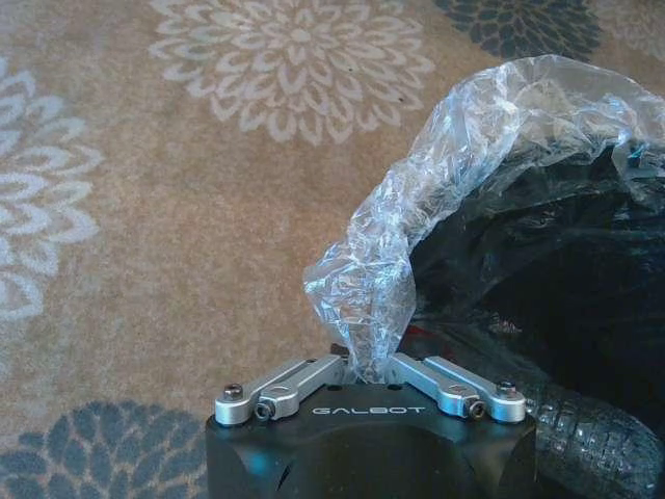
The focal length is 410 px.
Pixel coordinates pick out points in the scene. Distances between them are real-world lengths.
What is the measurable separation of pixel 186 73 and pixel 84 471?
1.670 feet

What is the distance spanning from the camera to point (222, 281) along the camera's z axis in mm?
472

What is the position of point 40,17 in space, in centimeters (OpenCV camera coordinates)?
(-41.7, -33.8, 57.6)

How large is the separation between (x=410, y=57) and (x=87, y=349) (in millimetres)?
643

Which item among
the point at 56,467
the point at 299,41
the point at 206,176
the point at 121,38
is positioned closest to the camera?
the point at 56,467

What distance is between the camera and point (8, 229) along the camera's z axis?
44.8cm

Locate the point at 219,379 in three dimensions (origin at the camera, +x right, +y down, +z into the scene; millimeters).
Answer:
(-120, 131, 428)

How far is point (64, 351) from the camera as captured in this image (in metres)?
0.410

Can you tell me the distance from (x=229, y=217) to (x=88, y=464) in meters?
0.290

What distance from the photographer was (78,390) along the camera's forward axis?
1.308 ft

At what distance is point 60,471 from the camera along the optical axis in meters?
0.370

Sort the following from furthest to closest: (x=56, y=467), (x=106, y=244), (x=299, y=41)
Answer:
1. (x=299, y=41)
2. (x=106, y=244)
3. (x=56, y=467)

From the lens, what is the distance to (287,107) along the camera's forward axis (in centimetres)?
59.7

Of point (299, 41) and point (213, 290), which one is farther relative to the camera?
point (299, 41)

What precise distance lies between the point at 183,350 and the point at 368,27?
0.607 m

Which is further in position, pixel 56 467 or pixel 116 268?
pixel 116 268

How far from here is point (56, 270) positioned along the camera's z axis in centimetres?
44.1

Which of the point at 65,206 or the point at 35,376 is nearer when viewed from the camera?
the point at 35,376

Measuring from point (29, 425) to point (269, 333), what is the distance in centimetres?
23.8

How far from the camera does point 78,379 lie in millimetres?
402

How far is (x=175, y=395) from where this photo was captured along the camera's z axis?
41.4 cm

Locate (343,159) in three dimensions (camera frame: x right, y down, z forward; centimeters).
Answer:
(1.3, -13.5, 57.8)

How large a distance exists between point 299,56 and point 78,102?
1.062ft
